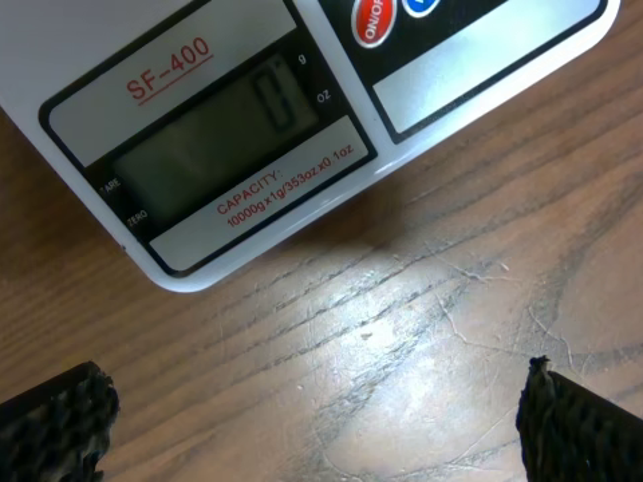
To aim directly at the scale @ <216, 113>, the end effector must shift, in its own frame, up.
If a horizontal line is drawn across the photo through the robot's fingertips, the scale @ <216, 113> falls above it.
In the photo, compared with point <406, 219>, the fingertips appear lower.
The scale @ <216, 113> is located 2.9 inches from the end effector's fingertips.
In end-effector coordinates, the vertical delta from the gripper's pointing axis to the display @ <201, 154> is 1.7 inches up.
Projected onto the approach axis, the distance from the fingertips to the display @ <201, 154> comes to 1.6 inches.
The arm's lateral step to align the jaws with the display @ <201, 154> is 1.2 inches left.
